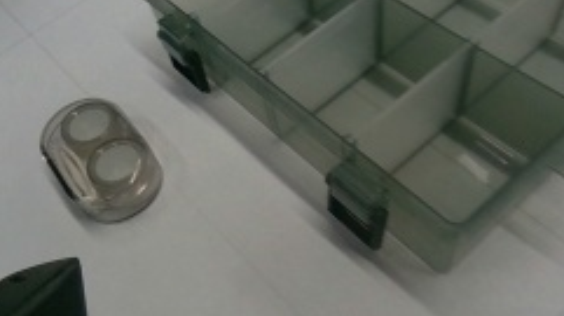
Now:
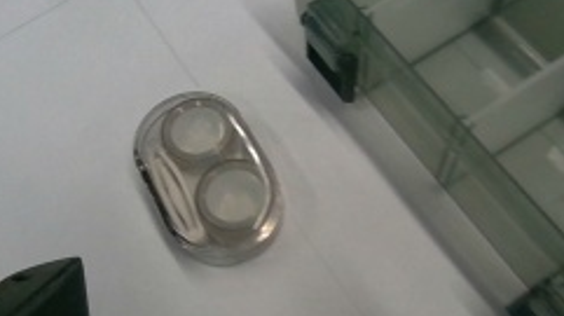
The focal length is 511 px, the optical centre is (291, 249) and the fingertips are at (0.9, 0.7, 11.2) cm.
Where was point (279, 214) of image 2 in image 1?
[155, 174]
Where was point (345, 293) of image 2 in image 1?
[211, 225]
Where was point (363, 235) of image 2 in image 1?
[224, 183]
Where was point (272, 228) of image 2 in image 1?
[148, 183]
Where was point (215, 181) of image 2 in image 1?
[102, 156]
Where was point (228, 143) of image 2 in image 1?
[110, 129]
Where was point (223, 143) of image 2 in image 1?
[107, 129]
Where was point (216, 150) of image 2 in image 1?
[102, 135]
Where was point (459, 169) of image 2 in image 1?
[288, 123]
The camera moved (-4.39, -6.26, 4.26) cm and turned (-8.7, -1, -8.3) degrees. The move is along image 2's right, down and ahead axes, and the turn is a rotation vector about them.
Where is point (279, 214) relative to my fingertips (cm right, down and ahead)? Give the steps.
In image 1: (155, 174)
Lens distortion: small
With the camera's turn undone = (155, 174) rotated by (8.7, 1, 8.3) degrees = (178, 74)
Parallax in y = 74 - 214 = -140 px
Pixels from centre = 74 - 249 = -175 px
Depth = (focal length * move down - pixels from centre * move ahead) / parallax = (511 * (-6.26) - (-175) * 4.26) / (-140) = (-3198.86 - (-745.5)) / (-140) = -2453.36 / (-140) = 17.5 cm
Right of the camera = (x - centre x) * depth / focal length = (279 - 291) * 17.5 / 511 = -0.4 cm
Down from the camera = (y - centre y) * depth / focal length = (214 - 249) * 17.5 / 511 = -1.2 cm
Offset = (right, down, depth) - fingertips = (-0.4, -1.2, 17.5) - (0.9, 0.7, 11.2) = (-1.3, -1.9, 6.3) cm
If I closed now, would that point be between the fingertips? no
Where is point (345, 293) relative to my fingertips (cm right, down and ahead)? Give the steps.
In image 1: (211, 225)
Lens distortion: small
With the camera's turn undone = (211, 225) rotated by (8.7, 1, 8.3) degrees = (229, 136)
Parallax in y = 136 - 293 = -157 px
Pixels from centre = 136 - 249 = -113 px
Depth = (focal length * move down - pixels from centre * move ahead) / parallax = (511 * (-6.26) - (-113) * 4.26) / (-157) = (-3198.86 - (-481.38)) / (-157) = -2717.48 / (-157) = 17.3 cm
Right of the camera = (x - centre x) * depth / focal length = (345 - 291) * 17.3 / 511 = 1.8 cm
Down from the camera = (y - centre y) * depth / focal length = (293 - 249) * 17.3 / 511 = 1.5 cm
Offset = (right, down, depth) - fingertips = (1.8, 1.5, 17.3) - (0.9, 0.7, 11.2) = (0.9, 0.8, 6.1) cm
If I closed now, would that point be between the fingertips? no
